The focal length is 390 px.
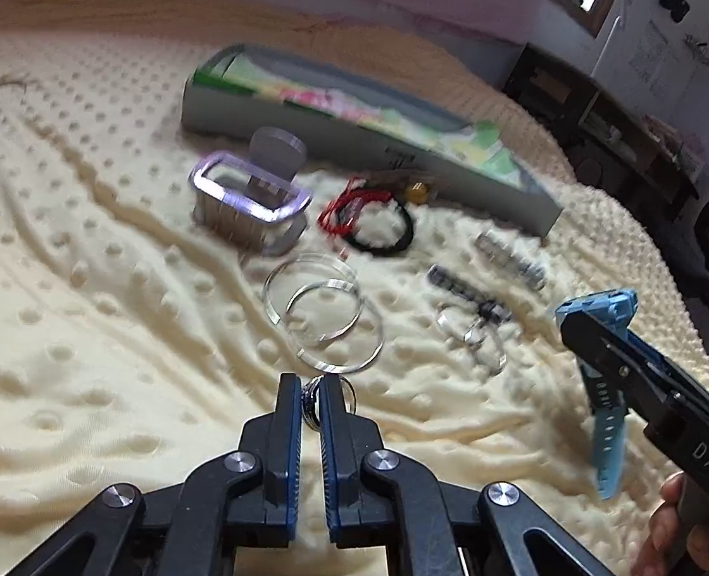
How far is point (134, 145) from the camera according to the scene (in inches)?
8.19

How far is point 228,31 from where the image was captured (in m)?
0.73

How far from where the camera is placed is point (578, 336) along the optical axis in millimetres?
154

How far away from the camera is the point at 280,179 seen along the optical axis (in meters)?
0.20

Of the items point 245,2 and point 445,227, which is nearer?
point 445,227

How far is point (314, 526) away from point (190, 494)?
0.05 meters

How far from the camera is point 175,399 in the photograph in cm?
11.0

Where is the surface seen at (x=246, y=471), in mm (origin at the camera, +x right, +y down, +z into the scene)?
(-21, 38, 72)

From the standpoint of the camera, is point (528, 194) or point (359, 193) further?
point (528, 194)

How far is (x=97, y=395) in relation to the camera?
96 millimetres

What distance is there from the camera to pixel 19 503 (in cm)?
6.1

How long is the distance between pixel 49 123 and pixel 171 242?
0.502 ft

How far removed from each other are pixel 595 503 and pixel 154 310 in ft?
0.76

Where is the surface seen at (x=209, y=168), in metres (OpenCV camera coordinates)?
(-0.074, -0.063, 0.187)

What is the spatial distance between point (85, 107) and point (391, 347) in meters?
0.28

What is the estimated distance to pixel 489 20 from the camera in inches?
39.64

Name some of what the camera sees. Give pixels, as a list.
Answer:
- small silver ring (314, 403)

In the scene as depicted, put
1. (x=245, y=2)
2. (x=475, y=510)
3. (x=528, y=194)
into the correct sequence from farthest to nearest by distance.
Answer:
(x=245, y=2), (x=528, y=194), (x=475, y=510)
